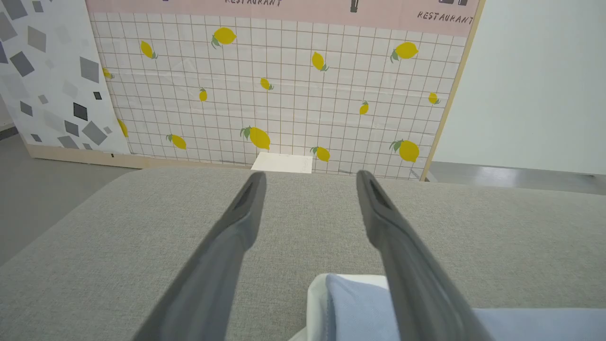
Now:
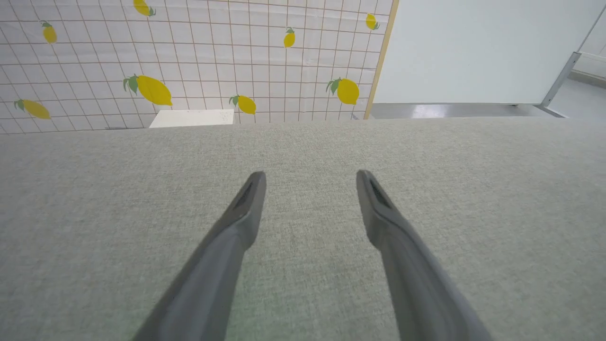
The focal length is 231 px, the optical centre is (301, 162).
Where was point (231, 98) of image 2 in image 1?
[312, 148]
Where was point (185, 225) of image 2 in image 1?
[326, 226]
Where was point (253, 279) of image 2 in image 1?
[360, 253]
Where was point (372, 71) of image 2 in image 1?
[432, 135]
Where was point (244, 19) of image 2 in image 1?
[332, 94]
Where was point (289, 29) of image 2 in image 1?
[364, 102]
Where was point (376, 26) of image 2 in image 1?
[437, 102]
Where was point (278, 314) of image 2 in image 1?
[373, 267]
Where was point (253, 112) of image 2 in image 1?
[326, 160]
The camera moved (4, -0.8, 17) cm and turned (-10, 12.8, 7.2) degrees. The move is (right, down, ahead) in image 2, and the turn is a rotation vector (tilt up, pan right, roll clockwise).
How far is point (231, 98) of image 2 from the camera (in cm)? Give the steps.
Same point in image 1: (312, 148)
Lens distortion: small
With the camera's turn undone = (312, 148) rotated by (10, -12.8, -7.2) degrees = (255, 108)
Shift in x = 255 - 231 = 24 px
Pixels from centre = 255 - 301 = -46 px
Depth = (focal length * move right - pixels from centre * move ahead) / shift = (231 * 4 - (-46) * 17) / 24 = (924 - (-782)) / 24 = 1706 / 24 = 71.1 cm
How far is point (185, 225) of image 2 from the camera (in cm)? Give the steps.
Same point in image 1: (326, 226)
Lens distortion: small
With the camera's turn undone = (326, 226) rotated by (10, -12.8, -7.2) degrees = (279, 184)
Shift in x = 279 - 185 = 94 px
Pixels from centre = 279 - 301 = -22 px
Depth = (focal length * move right - pixels from centre * move ahead) / shift = (231 * 4 - (-22) * 17) / 94 = (924 - (-374)) / 94 = 1298 / 94 = 13.8 cm
